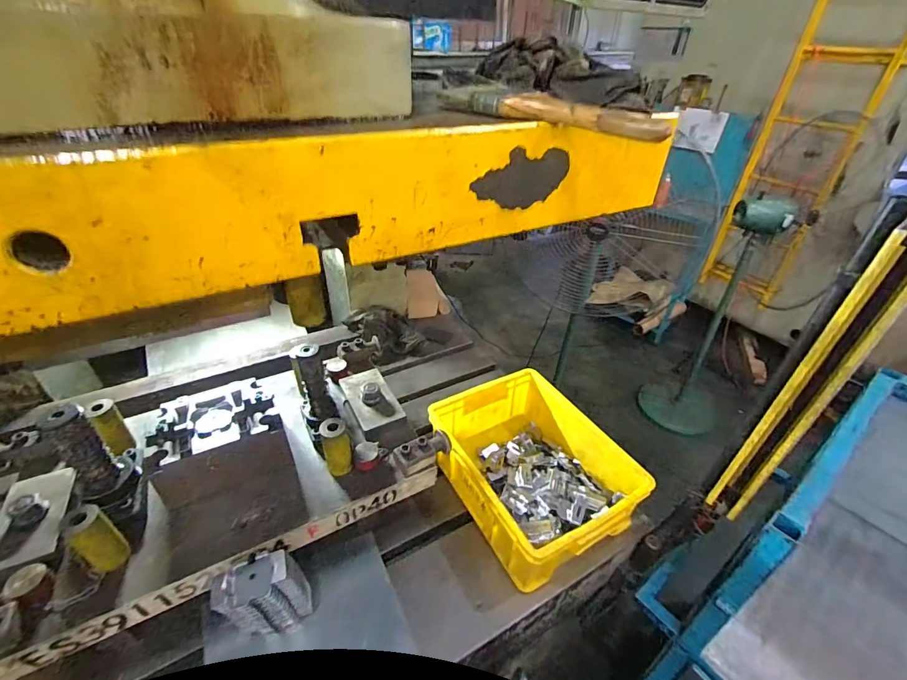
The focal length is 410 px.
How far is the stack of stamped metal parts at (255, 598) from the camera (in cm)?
56.5
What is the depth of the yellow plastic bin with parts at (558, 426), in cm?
77.0
